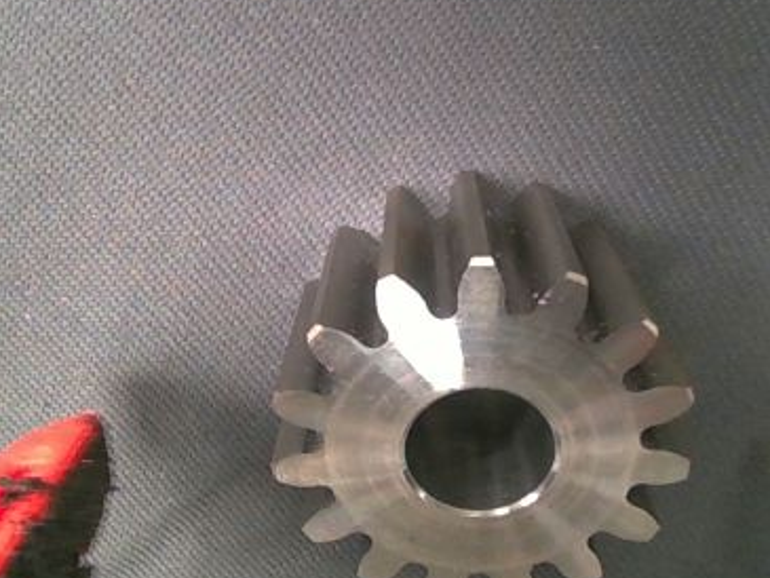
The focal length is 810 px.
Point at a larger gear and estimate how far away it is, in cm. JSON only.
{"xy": [403, 397], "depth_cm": 8.0}
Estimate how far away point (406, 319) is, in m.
0.077
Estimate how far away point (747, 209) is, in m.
0.098
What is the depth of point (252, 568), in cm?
12.3
